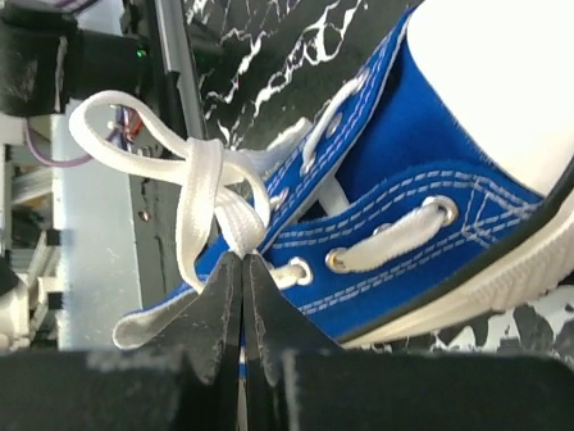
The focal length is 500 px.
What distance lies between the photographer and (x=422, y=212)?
0.14 meters

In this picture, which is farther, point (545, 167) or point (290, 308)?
point (545, 167)

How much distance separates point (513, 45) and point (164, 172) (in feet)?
0.33

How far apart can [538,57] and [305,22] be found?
163 mm

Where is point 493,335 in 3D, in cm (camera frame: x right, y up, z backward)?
(6.8, -3.9, -17.1)

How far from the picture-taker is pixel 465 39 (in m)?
0.13

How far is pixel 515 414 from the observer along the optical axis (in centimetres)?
3.3

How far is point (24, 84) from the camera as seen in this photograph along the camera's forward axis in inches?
14.38

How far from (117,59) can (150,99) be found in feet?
0.14

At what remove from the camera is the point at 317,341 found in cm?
8.3

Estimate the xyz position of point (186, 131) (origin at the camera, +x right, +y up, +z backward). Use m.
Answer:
(-0.081, 0.068, -0.398)

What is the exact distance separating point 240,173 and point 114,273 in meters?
0.42

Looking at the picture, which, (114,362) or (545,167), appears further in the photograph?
(545,167)

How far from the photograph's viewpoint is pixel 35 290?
91.6 cm

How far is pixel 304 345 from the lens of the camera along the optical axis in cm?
8.2

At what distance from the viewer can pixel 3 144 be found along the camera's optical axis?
2160 millimetres

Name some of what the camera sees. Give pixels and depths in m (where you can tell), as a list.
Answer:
- white toe cap (525, 53): 0.119 m
- white lace (195, 194)

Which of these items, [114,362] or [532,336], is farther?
[532,336]
